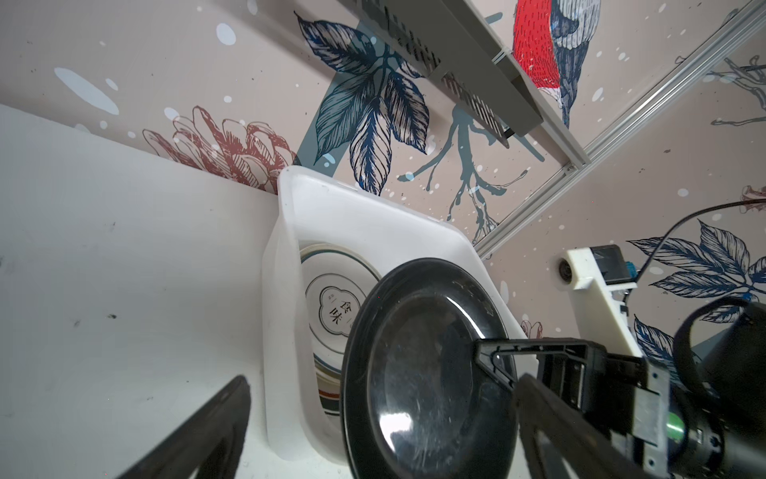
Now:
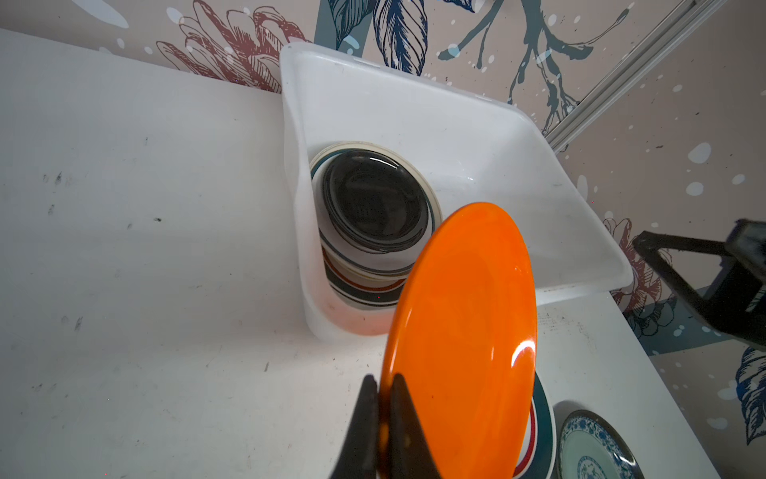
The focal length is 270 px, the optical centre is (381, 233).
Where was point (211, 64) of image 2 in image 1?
[194, 155]
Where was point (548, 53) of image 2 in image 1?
[477, 188]
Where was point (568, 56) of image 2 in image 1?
[490, 192]
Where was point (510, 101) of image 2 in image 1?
[449, 216]
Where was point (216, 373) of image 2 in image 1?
out of view
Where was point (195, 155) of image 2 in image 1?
[165, 244]
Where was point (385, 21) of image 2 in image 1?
[359, 149]
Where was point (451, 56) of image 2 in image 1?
[407, 180]
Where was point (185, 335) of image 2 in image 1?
[125, 465]
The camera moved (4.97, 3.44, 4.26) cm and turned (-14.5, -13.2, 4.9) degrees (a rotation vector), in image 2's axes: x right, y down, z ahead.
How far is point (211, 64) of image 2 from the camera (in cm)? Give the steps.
Same point in image 1: (194, 155)
Lens distortion: small, but non-square pixels can throw off triangulation
Depth by eye: about 43.3 cm
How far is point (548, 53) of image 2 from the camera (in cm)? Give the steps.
Same point in image 1: (477, 188)
Lens distortion: small, but non-square pixels can throw off triangulation
Depth by eye: about 55.1 cm
